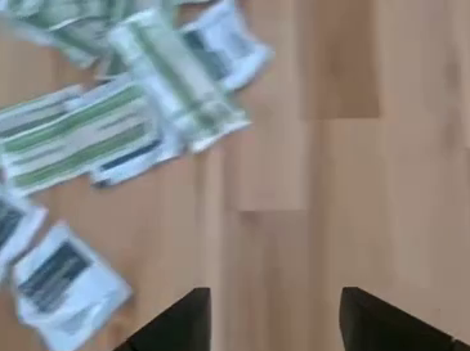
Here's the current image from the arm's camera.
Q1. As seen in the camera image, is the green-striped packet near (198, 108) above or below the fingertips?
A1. Above

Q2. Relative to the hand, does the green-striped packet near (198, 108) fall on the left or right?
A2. Left

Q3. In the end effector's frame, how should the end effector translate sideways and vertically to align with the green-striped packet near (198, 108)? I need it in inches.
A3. Left 1.3in / up 1.5in

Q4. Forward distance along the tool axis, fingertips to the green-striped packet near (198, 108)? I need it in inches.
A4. 5.5in

